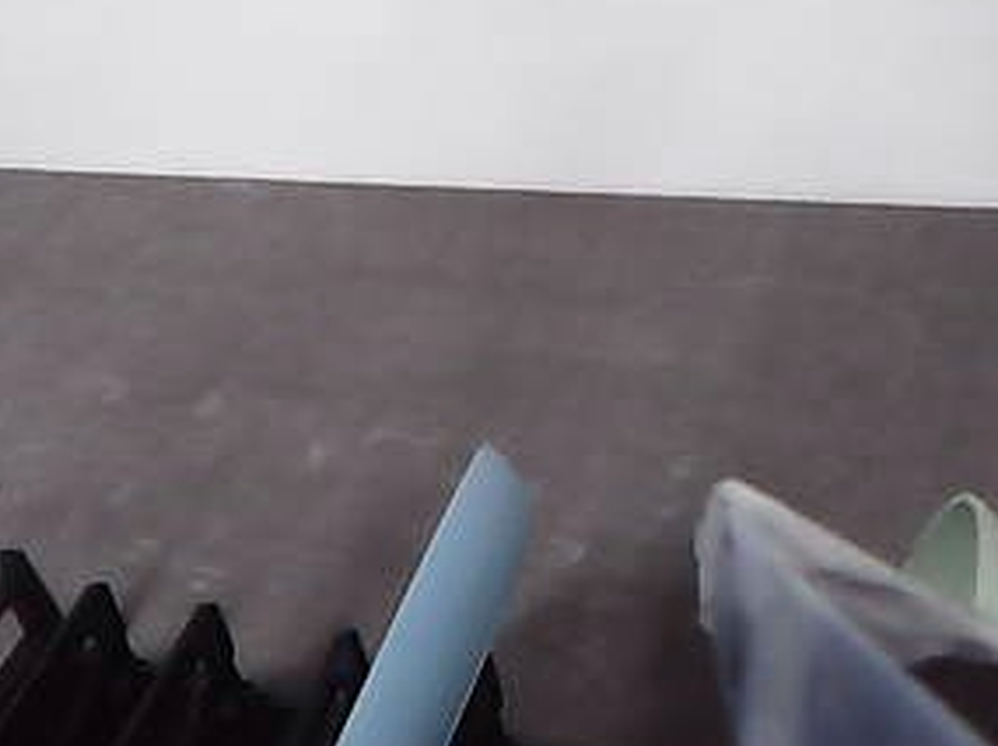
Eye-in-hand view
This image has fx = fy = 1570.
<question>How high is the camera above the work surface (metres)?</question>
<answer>The camera is at 0.515 metres.</answer>
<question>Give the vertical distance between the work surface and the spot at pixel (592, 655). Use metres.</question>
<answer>Its height is 0.000 metres.</answer>
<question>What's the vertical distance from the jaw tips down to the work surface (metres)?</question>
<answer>I'd estimate 0.420 metres.</answer>
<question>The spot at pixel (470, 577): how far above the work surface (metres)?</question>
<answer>It's 0.177 metres up.</answer>
